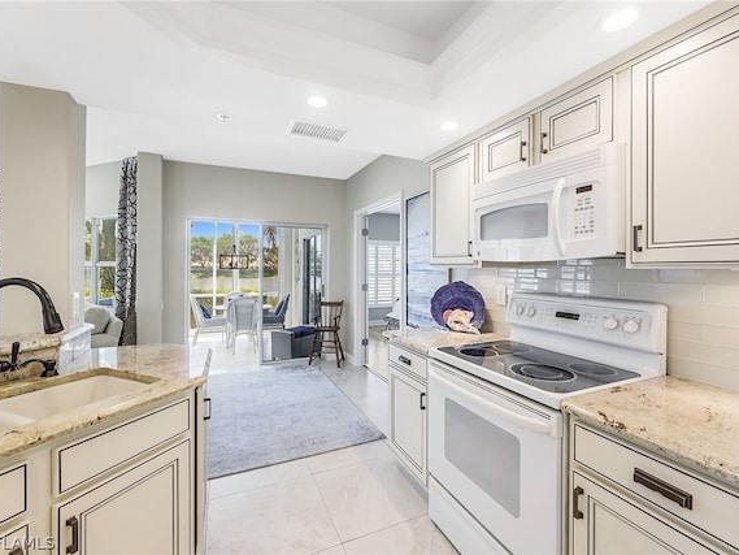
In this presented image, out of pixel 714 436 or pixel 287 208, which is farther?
pixel 287 208

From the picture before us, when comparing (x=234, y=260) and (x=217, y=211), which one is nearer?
(x=217, y=211)

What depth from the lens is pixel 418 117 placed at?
6.90 ft

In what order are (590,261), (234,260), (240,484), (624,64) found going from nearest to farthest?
(624,64) → (590,261) → (240,484) → (234,260)

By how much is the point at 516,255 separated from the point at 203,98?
1.96 metres

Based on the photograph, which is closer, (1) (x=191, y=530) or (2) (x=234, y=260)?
(1) (x=191, y=530)

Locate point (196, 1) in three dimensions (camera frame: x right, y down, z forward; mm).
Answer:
(-723, -1157, 1456)

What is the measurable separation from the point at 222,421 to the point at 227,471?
0.83m

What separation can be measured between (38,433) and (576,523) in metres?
1.68

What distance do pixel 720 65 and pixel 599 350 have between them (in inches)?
46.4

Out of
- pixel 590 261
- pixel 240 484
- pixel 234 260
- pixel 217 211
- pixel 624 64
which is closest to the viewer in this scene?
pixel 624 64

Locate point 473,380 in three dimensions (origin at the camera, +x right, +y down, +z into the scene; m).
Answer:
(0.49, 0.49, 1.60)

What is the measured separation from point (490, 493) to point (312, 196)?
4.53 m

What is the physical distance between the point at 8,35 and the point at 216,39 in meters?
0.89

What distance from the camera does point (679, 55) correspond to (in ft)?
3.98

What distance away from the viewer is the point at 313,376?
452 centimetres

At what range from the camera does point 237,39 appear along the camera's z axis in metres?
1.56

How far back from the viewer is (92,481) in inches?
42.7

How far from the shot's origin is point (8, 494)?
0.89 meters

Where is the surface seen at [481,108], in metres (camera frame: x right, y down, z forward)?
(0.64, -0.96, 1.93)

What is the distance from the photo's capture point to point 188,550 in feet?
4.77

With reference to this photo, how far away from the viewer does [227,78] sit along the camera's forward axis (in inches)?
68.8

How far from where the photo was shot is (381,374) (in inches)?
178
